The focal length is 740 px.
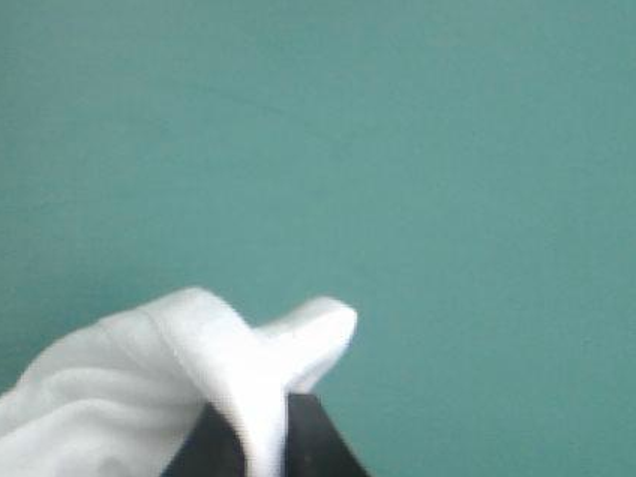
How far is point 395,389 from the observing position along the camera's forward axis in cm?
23.0

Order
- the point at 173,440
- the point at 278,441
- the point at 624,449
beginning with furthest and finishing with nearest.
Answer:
1. the point at 624,449
2. the point at 173,440
3. the point at 278,441

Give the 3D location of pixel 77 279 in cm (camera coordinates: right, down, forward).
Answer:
(-7.0, 1.2, 21.1)

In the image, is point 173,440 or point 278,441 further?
point 173,440

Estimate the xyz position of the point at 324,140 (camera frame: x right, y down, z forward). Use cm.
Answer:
(0.2, -3.1, 23.6)

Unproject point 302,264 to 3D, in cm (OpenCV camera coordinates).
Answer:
(-0.5, 0.8, 22.9)

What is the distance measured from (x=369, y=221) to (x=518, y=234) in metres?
0.05

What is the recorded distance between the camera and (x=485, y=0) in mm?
258

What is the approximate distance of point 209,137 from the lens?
227 millimetres

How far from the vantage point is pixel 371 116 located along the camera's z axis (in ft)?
0.79

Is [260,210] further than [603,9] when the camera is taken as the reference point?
No

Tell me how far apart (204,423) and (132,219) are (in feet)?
0.41

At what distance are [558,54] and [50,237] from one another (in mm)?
178

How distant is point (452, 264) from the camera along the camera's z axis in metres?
0.24

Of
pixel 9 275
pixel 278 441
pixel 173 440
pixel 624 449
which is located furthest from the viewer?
pixel 624 449

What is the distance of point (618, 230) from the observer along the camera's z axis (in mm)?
256

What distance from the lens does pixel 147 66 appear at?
0.23m

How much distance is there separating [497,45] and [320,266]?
0.10 m

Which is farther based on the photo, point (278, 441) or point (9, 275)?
point (9, 275)

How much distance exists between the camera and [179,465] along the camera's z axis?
0.301 feet

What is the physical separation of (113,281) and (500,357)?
12.3cm

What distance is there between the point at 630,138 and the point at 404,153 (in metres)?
0.08

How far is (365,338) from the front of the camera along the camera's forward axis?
0.755ft
